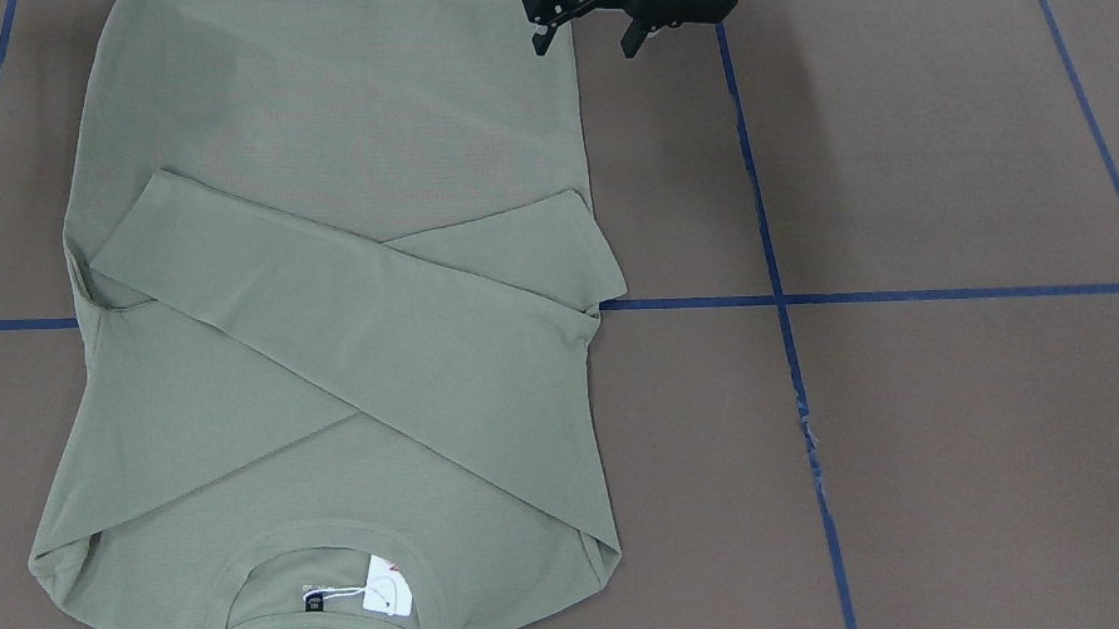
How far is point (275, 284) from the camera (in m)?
0.830
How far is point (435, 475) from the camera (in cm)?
77.5
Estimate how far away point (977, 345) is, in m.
0.847
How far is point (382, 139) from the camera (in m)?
0.914
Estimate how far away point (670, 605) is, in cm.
74.0
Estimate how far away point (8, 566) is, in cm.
72.9
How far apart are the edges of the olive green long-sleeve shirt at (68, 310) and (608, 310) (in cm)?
51.0
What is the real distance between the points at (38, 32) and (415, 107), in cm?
42.3
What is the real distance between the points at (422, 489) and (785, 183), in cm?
49.3
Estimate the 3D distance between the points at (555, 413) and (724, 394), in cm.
16.4
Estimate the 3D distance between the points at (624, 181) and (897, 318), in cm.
29.6
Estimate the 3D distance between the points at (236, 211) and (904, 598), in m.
0.700
